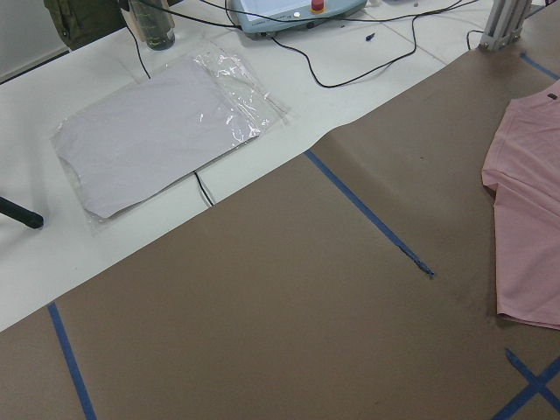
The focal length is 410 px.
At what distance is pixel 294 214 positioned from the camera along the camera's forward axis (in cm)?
55.0

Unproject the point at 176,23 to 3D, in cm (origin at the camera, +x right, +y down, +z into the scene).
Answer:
(-25.8, -46.9, 100.7)

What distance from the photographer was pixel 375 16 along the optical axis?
94.4 cm

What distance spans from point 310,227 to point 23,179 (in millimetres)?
585

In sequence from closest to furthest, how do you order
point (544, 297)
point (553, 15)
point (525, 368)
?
point (525, 368), point (544, 297), point (553, 15)

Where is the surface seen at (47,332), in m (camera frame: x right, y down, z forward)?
(-0.284, 0.147, 0.495)

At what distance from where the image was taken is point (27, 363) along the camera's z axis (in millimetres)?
476

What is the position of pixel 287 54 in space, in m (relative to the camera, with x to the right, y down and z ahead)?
(0.016, -0.349, 0.901)

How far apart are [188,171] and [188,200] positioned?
0.204 feet

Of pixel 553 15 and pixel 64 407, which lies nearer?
pixel 64 407

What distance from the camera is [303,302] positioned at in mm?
483

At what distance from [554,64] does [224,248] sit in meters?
0.605

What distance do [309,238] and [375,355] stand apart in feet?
0.535

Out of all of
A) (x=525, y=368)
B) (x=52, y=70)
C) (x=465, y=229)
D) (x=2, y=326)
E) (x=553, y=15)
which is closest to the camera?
(x=525, y=368)

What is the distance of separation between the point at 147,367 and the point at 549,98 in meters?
0.680

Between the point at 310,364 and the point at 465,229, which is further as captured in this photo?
the point at 465,229

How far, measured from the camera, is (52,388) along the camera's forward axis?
45.8 centimetres

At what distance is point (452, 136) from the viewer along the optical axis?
23.50 inches

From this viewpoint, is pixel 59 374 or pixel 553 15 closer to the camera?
pixel 59 374

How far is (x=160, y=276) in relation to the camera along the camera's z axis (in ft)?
1.706

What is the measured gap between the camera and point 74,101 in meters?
0.883

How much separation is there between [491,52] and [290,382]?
624 millimetres

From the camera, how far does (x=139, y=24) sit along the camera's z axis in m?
0.919
